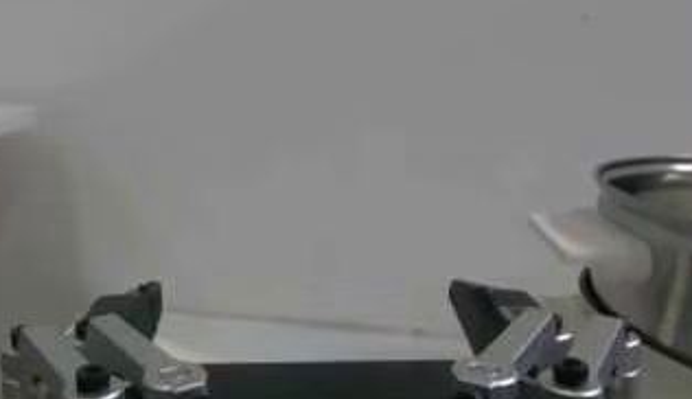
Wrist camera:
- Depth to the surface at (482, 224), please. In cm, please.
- approximately 73.4 centimetres
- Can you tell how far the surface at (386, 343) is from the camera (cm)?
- approximately 72.0 centimetres
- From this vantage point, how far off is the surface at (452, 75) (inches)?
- approximately 27.5 inches
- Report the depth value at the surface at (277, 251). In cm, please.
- approximately 74.4 centimetres
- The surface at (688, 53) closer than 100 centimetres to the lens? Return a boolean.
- true
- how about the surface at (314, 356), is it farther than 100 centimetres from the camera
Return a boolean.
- false
